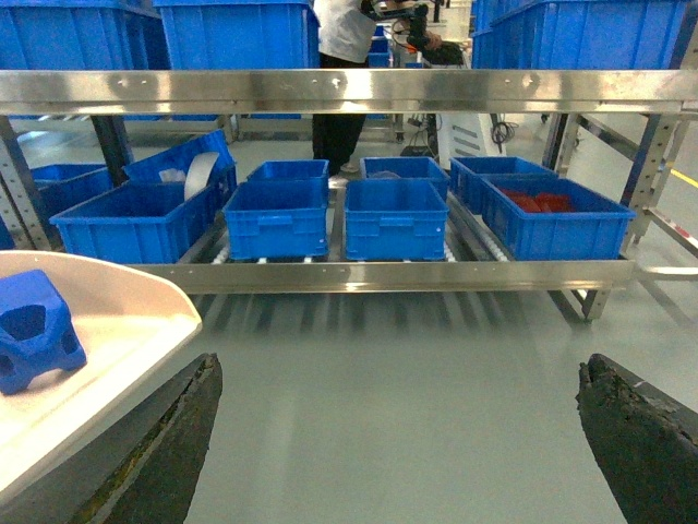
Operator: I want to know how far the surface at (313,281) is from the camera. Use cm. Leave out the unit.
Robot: 132.6
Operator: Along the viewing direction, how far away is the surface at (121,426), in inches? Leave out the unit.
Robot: 2.9
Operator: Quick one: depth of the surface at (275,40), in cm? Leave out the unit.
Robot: 103.2
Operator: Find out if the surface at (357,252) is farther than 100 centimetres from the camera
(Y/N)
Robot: Y.
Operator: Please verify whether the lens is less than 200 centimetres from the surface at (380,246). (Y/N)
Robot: Y.
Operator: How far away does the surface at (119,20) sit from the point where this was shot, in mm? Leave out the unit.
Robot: 1030
